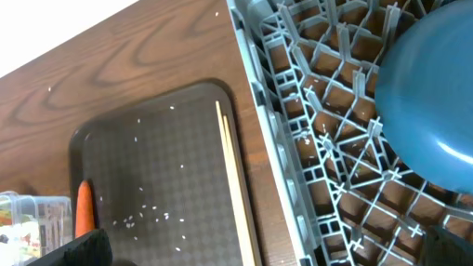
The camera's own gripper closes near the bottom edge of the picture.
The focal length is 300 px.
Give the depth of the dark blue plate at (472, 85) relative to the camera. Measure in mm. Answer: 262
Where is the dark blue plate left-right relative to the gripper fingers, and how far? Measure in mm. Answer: right 177
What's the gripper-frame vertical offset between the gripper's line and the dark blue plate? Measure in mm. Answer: up 8
